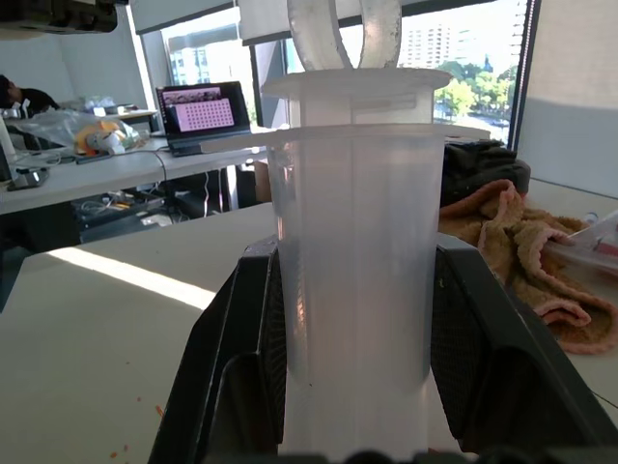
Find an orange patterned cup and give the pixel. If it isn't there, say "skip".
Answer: skip
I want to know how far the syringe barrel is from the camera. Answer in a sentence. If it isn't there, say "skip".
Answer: As far as I can tell, the syringe barrel is 7.5 centimeters from the camera.
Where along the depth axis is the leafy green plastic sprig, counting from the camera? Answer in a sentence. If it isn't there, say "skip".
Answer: skip
